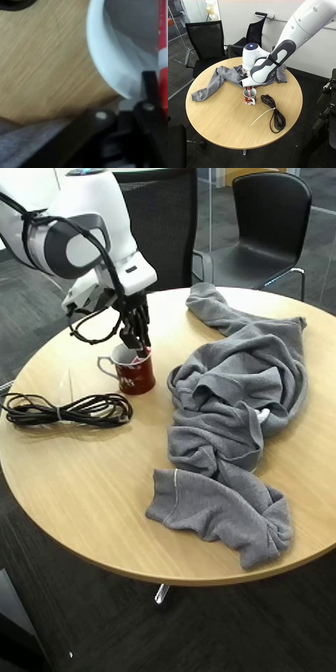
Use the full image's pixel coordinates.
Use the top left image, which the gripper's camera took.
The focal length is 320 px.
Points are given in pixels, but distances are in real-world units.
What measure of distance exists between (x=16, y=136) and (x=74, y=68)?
2.77 inches

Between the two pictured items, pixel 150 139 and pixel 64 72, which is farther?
pixel 64 72

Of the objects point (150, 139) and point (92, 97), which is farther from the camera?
point (92, 97)

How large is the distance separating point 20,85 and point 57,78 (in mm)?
32

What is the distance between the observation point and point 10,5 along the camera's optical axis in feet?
0.75

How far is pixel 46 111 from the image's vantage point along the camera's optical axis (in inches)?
11.44

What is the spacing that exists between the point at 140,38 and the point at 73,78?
0.223 feet

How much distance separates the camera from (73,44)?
25.7 cm

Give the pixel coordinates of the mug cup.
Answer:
[94, 14]

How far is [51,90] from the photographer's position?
279 millimetres

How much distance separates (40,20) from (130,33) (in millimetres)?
69

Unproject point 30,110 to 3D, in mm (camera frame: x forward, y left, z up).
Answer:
(290, 46, -22)

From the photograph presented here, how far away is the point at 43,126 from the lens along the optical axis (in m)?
0.27

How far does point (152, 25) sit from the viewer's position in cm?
23.7

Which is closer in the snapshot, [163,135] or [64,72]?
[163,135]

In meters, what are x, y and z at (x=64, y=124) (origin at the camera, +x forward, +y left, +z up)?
(0.264, 0.015, -0.032)

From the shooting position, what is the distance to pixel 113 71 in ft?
0.54

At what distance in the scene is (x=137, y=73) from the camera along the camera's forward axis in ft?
0.60
